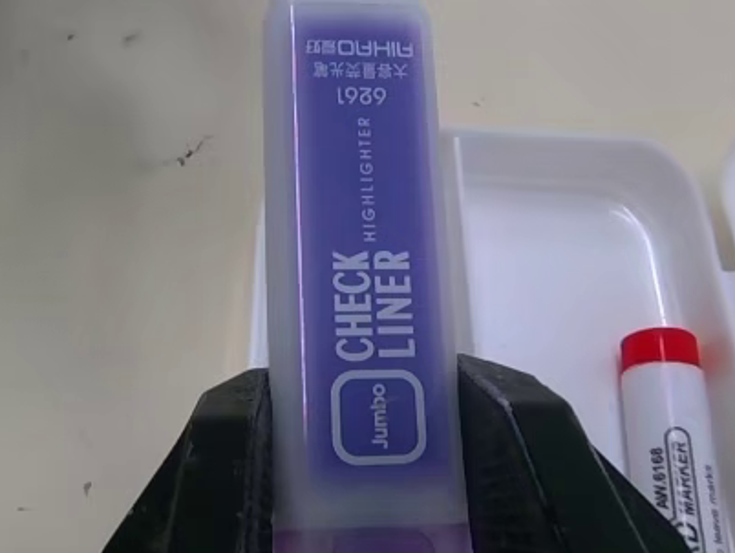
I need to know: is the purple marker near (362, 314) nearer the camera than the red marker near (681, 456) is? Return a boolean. true
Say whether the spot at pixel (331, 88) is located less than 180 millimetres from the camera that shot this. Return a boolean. true
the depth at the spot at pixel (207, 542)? Close to 63 millimetres.
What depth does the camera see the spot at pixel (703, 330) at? The spot at pixel (703, 330) sits about 163 millimetres away.
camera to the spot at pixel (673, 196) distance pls Its depth is about 182 millimetres.
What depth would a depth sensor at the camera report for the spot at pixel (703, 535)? Around 138 millimetres.
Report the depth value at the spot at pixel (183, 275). Estimated at 155 millimetres.
